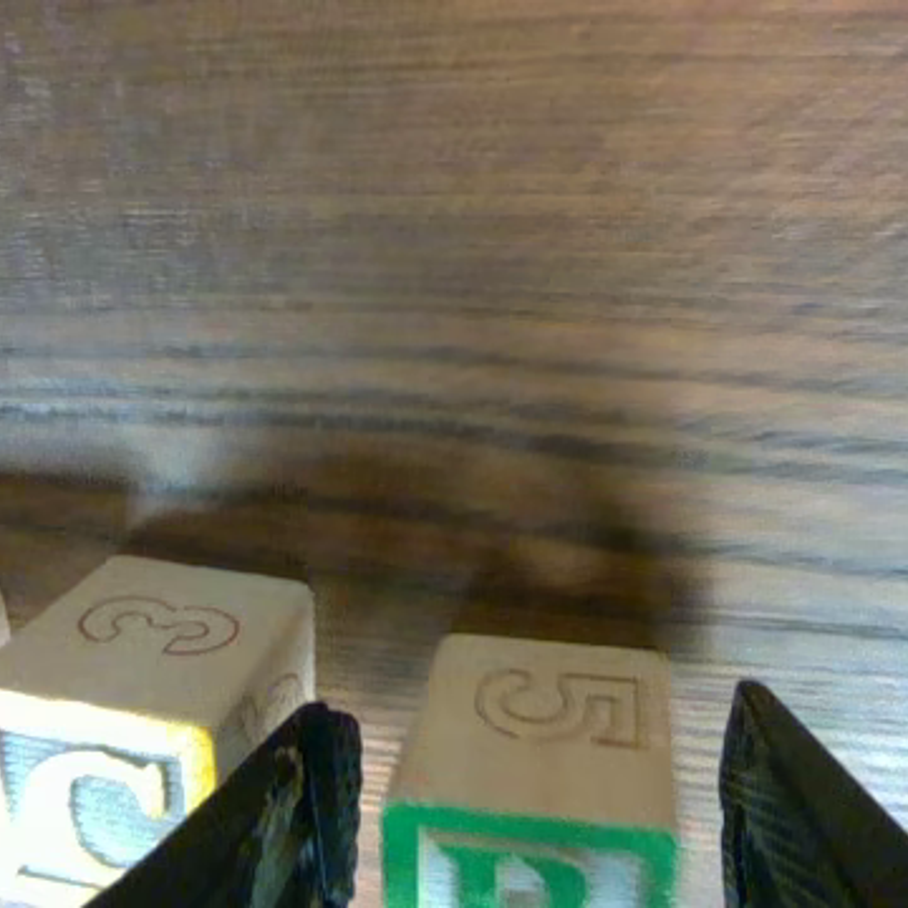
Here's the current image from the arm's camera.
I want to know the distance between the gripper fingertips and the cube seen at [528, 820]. 16 mm
